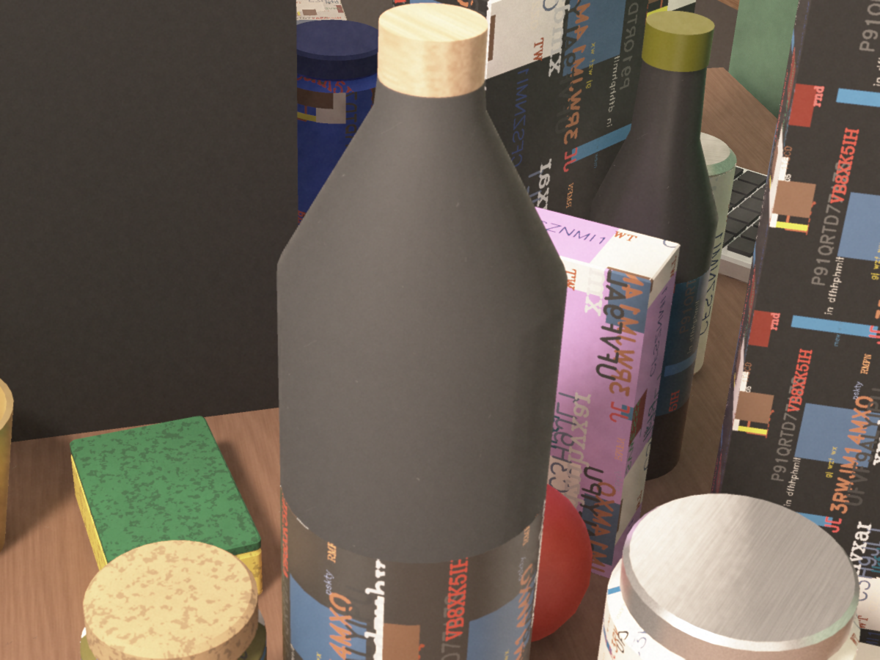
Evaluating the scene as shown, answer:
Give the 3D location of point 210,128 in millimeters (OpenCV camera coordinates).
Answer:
(-108, -94, 688)

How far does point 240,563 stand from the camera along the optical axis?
0.498 metres

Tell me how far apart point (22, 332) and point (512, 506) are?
352 mm

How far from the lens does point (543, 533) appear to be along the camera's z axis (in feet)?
1.981

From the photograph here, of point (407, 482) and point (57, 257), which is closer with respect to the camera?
point (407, 482)

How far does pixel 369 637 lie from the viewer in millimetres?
465

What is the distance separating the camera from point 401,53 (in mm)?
394

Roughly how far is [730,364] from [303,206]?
264 mm

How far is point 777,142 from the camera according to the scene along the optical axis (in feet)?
1.878

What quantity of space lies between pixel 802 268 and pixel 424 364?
210 millimetres

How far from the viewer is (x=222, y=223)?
715mm

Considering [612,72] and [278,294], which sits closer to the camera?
[278,294]

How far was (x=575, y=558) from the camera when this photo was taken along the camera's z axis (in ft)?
2.000

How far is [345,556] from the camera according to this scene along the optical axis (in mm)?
452

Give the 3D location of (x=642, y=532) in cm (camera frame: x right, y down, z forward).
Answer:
(7.0, 7.0, 50.7)

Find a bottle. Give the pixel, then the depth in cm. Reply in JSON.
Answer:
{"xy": [417, 372], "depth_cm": 41.0}

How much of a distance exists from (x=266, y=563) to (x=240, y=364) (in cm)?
12.6
